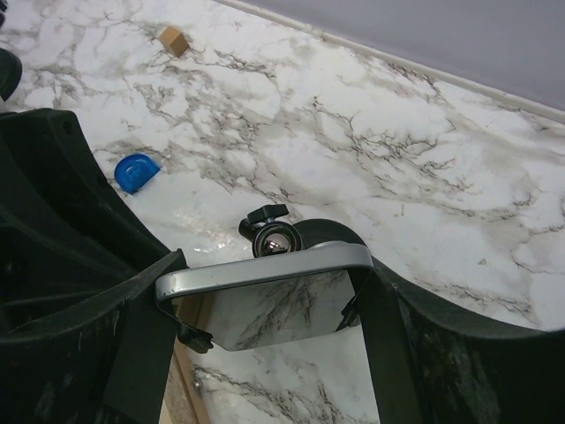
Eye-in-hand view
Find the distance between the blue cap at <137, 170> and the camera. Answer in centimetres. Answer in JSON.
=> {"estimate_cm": 41.5}
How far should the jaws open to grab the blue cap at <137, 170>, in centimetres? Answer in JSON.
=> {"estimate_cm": 4.8}
